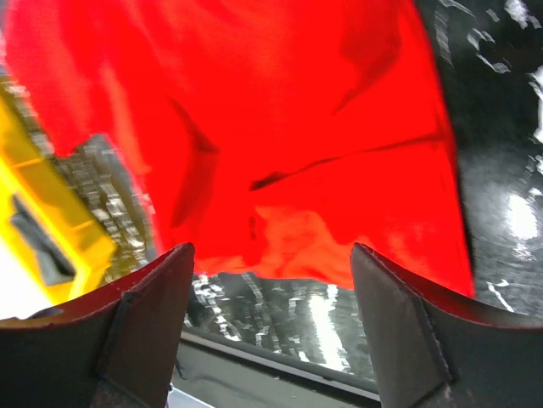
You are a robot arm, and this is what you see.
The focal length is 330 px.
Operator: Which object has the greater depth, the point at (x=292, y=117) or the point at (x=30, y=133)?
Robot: The point at (x=30, y=133)
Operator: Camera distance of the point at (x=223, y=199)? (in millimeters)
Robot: 258 millimeters
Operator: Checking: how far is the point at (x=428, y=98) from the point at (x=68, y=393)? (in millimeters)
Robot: 199 millimeters
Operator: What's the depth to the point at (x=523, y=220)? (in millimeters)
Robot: 187 millimeters
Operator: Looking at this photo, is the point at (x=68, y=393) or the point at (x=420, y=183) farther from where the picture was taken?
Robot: The point at (x=420, y=183)
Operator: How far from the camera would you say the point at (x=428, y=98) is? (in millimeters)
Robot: 183 millimeters
